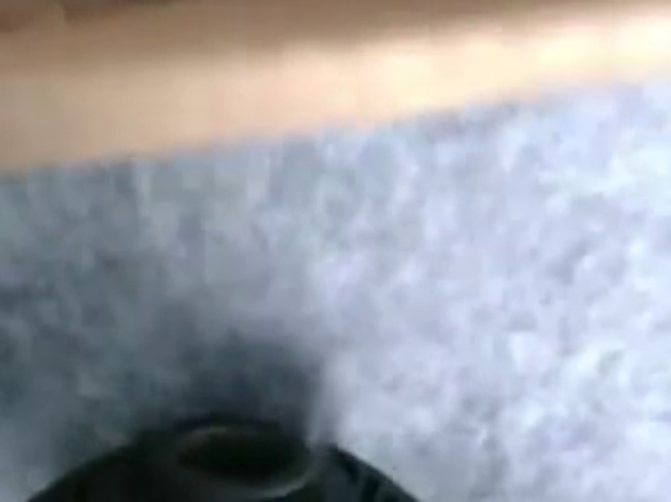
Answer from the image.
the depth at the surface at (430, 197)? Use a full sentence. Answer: In camera coordinates, the surface at (430, 197) has a depth of 10.9 centimeters.
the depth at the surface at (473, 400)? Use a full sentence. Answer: In camera coordinates, the surface at (473, 400) has a depth of 11.8 centimeters.
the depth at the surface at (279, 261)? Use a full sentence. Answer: In camera coordinates, the surface at (279, 261) has a depth of 11.0 centimeters.
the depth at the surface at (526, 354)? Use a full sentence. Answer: In camera coordinates, the surface at (526, 354) has a depth of 11.7 centimeters.
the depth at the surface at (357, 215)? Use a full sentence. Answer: In camera coordinates, the surface at (357, 215) has a depth of 10.9 centimeters.
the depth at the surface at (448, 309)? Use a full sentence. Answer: In camera coordinates, the surface at (448, 309) has a depth of 11.4 centimeters.
